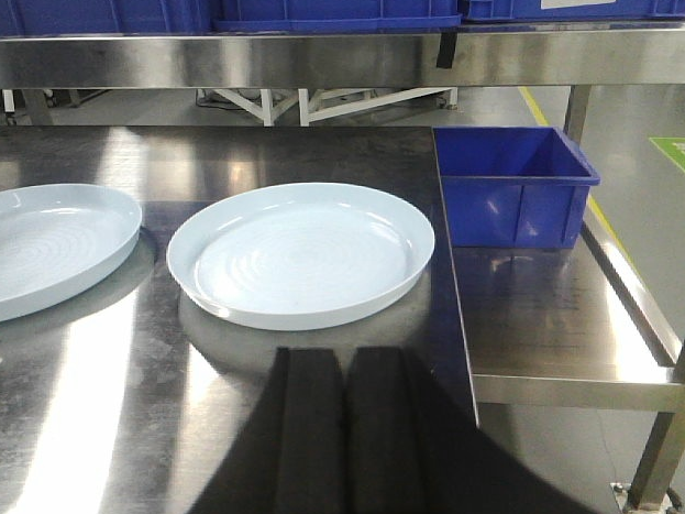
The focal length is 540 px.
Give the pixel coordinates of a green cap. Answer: I can't answer that: there isn't a green cap in the photo.
Give the pixel coordinates of any plates. Answer: (x=304, y=251)
What distance is there between point (x=222, y=309) and point (x=6, y=86)? Answer: 22.4 inches.
Estimate the camera's range to the silver-grey table seen at (x=90, y=390). Answer: 11.4 inches.
